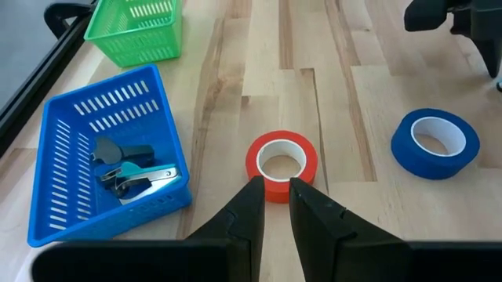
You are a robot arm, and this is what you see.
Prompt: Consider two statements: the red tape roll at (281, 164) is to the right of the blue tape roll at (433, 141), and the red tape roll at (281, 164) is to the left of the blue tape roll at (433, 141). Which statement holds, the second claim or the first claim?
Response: the second claim

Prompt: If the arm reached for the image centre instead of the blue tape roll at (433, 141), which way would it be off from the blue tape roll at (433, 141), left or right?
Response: left

